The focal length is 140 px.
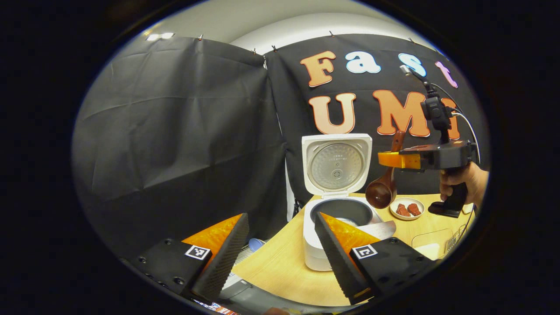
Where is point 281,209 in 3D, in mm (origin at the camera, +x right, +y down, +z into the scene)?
(19, 522, 1199)

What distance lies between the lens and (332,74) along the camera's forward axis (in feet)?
2.44

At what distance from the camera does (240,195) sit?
0.80 meters

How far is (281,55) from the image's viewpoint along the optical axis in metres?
0.94

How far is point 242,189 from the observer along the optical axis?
2.670 ft

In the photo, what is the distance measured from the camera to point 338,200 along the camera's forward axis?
48.9 cm

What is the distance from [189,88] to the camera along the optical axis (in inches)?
20.34

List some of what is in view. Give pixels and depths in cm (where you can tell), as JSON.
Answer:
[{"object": "dark wooden spoon", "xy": [381, 194]}, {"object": "white rice cooker", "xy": [314, 240], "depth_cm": 26.3}]

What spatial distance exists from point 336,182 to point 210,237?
487mm

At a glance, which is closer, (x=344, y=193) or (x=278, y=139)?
(x=344, y=193)

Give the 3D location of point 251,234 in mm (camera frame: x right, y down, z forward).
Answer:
(-219, 678, 946)

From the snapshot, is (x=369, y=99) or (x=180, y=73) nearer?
(x=180, y=73)

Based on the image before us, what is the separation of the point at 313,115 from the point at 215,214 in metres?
0.98

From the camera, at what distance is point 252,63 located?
0.91 m

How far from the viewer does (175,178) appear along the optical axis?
486 millimetres

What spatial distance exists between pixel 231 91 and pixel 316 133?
66.8 cm

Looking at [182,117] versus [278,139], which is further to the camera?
[278,139]

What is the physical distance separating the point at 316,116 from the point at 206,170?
31.26 inches
